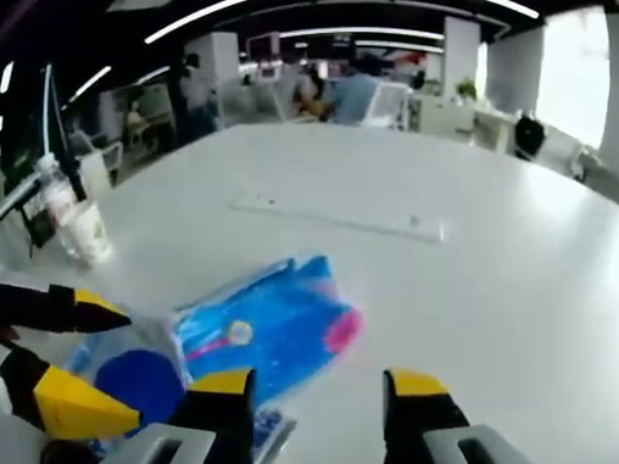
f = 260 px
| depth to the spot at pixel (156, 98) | 347cm |
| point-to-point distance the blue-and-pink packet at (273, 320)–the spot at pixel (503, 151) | 375cm |
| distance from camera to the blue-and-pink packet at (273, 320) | 18cm |
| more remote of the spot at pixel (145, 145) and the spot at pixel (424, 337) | the spot at pixel (145, 145) |
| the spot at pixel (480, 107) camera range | 232cm |
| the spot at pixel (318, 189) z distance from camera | 40cm |
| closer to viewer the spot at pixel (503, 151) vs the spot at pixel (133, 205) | the spot at pixel (133, 205) |
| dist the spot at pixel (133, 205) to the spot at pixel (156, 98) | 446cm |
